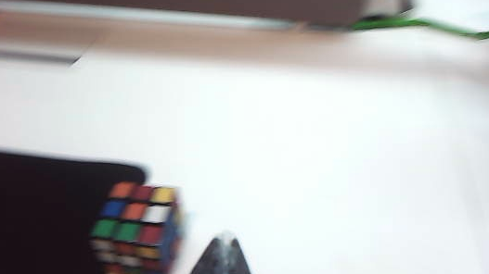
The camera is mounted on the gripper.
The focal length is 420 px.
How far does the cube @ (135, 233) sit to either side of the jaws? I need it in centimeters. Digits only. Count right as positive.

-9.8

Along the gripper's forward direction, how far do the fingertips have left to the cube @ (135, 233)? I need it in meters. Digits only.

0.162

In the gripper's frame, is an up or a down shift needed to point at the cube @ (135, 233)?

down

